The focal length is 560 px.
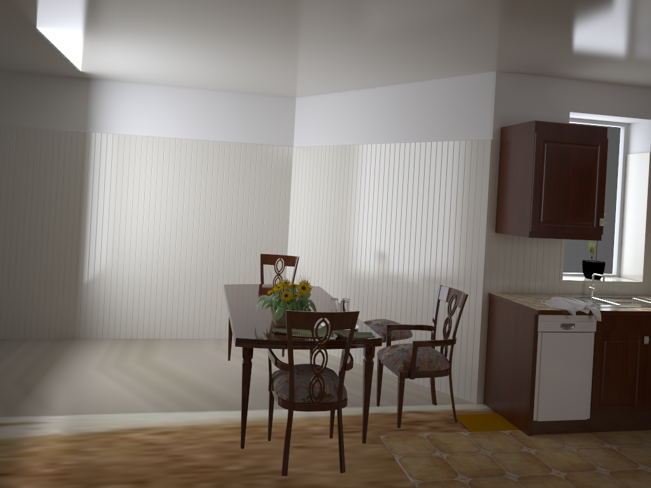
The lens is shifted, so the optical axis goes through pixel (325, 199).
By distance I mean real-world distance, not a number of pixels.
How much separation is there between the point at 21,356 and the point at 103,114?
7.38 feet

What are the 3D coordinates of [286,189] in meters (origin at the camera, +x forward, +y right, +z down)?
(5.69, -0.40, -0.10)

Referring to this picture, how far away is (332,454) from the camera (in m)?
3.20

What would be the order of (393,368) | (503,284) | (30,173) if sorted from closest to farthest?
(393,368) < (503,284) < (30,173)

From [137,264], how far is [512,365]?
11.5 ft

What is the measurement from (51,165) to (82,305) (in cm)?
134

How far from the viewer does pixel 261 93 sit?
18.2ft

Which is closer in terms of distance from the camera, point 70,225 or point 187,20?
point 187,20

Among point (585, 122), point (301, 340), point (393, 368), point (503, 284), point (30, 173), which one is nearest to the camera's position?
point (301, 340)

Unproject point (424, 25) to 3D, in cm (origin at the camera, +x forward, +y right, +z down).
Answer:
(316, 56, -97)

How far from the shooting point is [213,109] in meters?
5.54

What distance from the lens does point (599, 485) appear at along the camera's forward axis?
118 inches

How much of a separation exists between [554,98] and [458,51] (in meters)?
1.06

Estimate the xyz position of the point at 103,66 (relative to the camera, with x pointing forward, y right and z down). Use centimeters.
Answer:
(470, -185, -111)

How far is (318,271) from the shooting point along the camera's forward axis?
212 inches

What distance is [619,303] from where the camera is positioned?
3.94 metres

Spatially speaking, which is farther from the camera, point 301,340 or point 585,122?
point 585,122

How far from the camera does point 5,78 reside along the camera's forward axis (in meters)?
5.14

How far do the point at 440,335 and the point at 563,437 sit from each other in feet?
3.63

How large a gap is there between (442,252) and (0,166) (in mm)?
4011

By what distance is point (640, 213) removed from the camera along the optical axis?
4.48 metres

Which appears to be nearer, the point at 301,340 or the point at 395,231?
the point at 301,340

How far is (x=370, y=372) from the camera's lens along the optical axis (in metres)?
2.87
